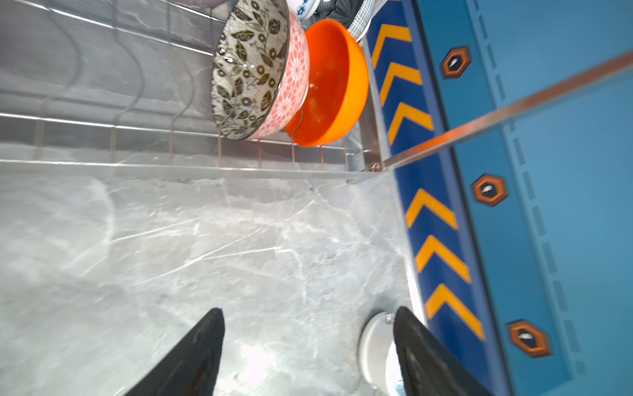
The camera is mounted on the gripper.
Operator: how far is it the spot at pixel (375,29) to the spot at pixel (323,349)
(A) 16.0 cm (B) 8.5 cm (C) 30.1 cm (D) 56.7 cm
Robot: D
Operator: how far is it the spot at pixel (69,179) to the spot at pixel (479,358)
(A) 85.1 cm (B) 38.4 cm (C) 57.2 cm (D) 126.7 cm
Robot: C
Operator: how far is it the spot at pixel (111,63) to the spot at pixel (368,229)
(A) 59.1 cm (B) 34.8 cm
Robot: B
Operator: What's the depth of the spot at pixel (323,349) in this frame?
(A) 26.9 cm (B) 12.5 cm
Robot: A
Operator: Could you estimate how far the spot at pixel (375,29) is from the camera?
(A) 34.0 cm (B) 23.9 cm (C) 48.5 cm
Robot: C
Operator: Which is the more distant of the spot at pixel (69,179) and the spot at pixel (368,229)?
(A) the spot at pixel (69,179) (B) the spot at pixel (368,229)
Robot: B
